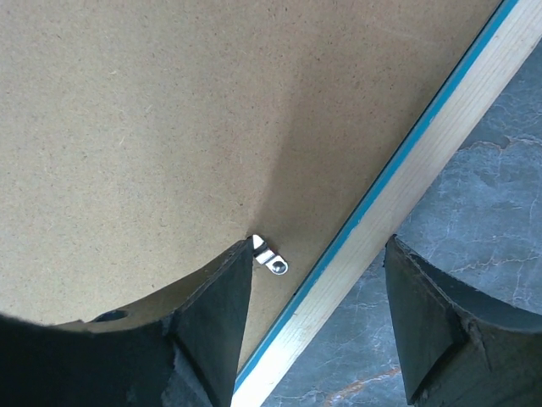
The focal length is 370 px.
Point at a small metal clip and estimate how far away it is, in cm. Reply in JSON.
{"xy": [267, 258], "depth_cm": 15.8}
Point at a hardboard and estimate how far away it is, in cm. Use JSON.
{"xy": [185, 125], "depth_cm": 13.4}
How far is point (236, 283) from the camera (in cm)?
11.8
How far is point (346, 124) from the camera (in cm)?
13.9
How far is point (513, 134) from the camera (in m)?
0.151
